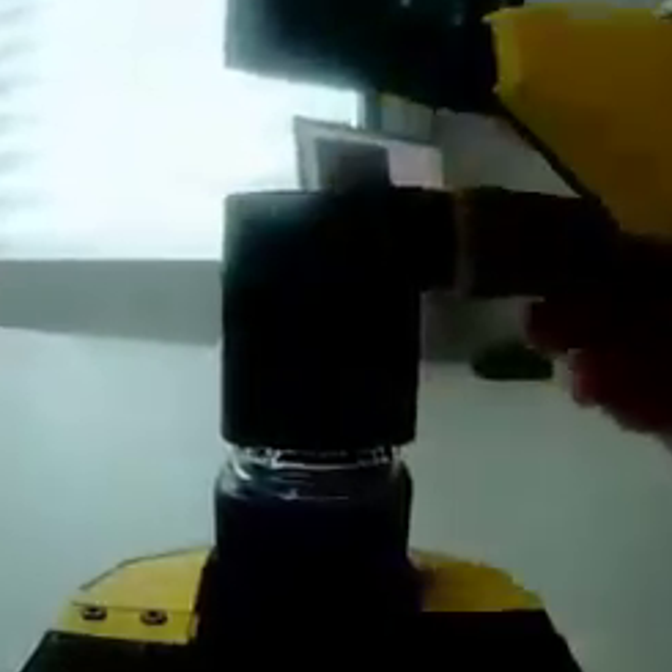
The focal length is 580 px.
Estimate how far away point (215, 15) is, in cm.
139.9
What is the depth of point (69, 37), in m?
1.538
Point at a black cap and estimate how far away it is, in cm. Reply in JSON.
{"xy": [325, 278], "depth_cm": 8.3}
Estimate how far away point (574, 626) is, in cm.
16.2
